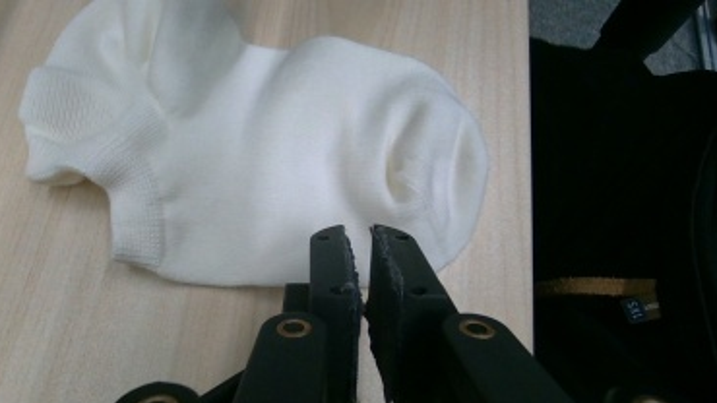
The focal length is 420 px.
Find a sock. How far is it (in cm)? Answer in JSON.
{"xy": [280, 165], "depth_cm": 13.7}
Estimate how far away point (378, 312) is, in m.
0.088
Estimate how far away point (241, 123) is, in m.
0.140
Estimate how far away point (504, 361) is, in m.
0.061
